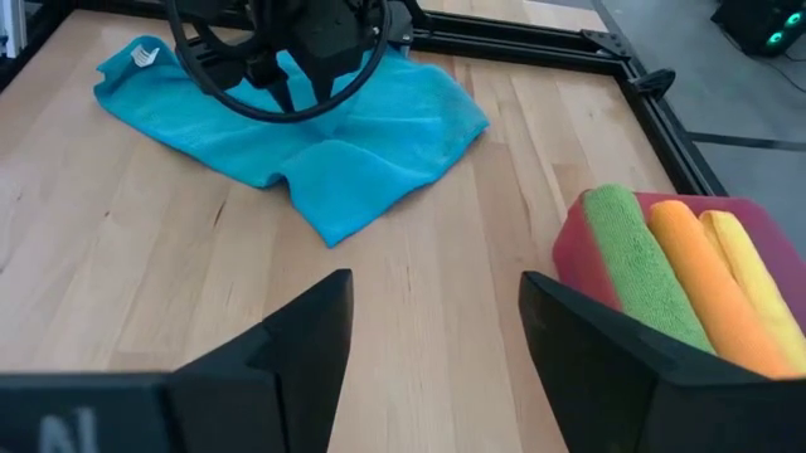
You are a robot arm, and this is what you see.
Is the yellow roll at (756, 283) more or less of a hazard to an arm working on the left side of the view than to one on the right?
A: less
B: more
-> A
To put the orange roll at (705, 283) dead centre, is aiming the camera a bit more to the left the correct fix?
A: no
B: yes
-> A
Imagine arms parked at each side of the frame. Which arm, left or right, would need to stretch more to reach the orange roll at (705, 283)?
A: right
B: left
-> B
